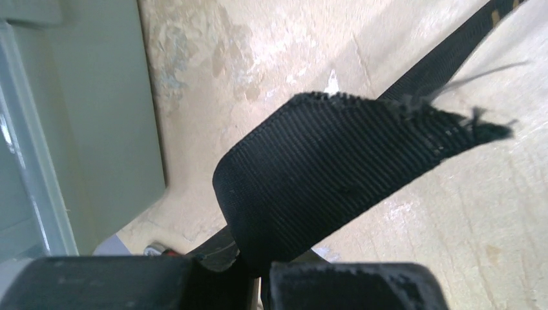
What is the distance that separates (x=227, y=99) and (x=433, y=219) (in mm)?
185

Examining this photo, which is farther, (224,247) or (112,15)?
(112,15)

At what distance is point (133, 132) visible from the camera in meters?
0.24

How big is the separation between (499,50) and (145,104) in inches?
10.31

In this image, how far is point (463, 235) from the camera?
19.7 cm

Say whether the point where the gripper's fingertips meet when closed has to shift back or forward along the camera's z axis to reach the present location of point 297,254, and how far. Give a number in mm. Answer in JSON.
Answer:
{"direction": "back", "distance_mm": 83}

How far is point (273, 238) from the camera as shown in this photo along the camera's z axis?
0.07 metres

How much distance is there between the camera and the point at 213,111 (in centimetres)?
24.5

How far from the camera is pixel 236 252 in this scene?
0.244 feet

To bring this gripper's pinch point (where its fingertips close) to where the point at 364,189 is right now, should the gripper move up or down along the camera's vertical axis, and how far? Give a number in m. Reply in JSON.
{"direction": "up", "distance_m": 0.018}

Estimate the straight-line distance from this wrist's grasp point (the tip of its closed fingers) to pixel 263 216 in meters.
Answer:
0.08

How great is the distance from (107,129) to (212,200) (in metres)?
0.11

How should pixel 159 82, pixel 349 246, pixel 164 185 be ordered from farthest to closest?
1. pixel 164 185
2. pixel 159 82
3. pixel 349 246

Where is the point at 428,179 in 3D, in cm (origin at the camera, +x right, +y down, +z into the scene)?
(10.6, 1.7, 19.5)

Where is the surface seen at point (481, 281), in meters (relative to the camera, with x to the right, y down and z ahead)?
(0.150, 0.092, 0.202)

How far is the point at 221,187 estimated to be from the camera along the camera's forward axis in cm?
7.1

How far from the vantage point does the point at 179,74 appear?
0.810 ft

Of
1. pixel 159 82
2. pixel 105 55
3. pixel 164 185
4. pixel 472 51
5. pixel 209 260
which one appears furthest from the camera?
pixel 164 185

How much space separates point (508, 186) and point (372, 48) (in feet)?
0.41

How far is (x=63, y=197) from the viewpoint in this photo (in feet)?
0.59

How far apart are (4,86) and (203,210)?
181 mm

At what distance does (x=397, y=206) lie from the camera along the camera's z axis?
0.21 meters

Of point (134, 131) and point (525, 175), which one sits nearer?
point (525, 175)

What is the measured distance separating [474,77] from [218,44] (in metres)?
0.18

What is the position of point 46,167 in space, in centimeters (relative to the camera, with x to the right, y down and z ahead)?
(-14.2, 0.7, 17.0)

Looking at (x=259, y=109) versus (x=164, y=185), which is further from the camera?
(x=164, y=185)

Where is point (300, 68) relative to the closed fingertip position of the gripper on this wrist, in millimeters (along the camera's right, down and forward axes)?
(24, -89, 56)
